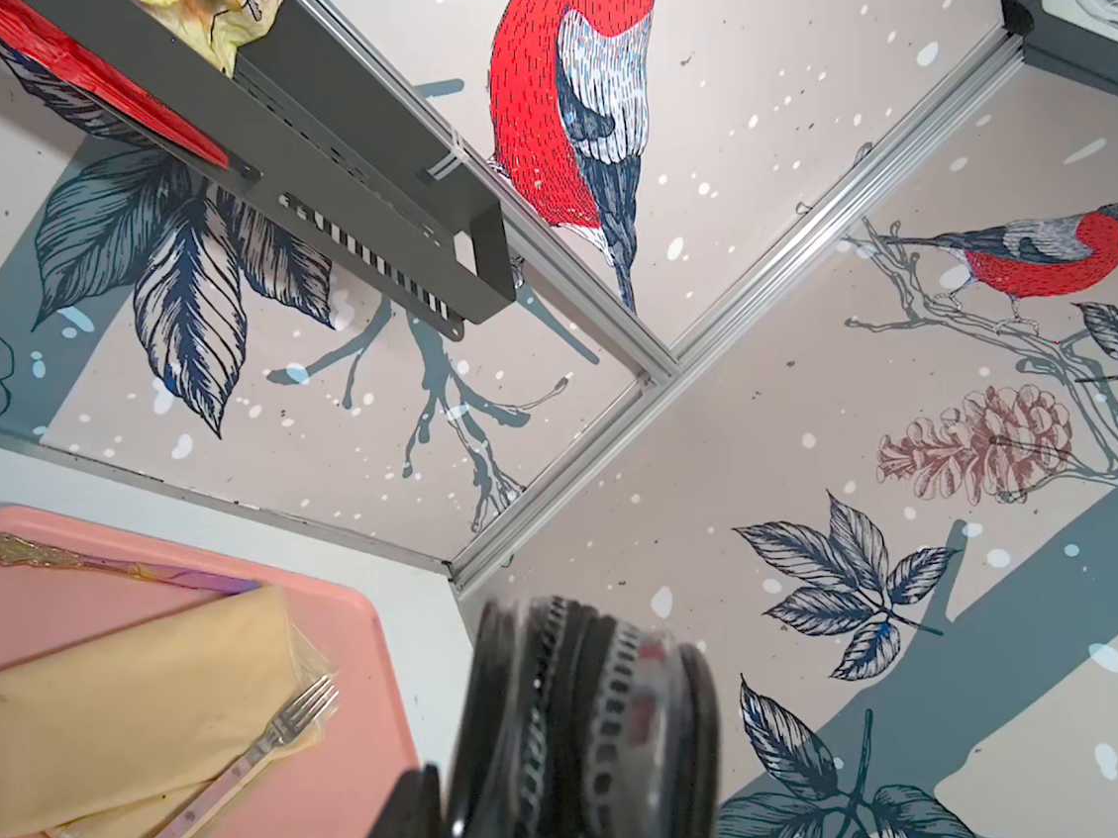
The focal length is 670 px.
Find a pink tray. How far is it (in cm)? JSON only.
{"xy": [295, 828], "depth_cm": 51.7}
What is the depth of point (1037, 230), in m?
0.70
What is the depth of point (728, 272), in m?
0.86
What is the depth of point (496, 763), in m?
0.07
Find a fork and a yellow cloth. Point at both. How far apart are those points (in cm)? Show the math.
Fork: pixel (309, 704), depth: about 58.6 cm
Yellow cloth: pixel (104, 725), depth: about 45.2 cm
Offset in the image plane: about 10.2 cm
Depth offset = 58.6 - 45.2 = 13.4 cm
Distance = sqrt(offset in the image plane^2 + depth offset^2) = sqrt(10.2^2 + 13.4^2) = 16.8 cm
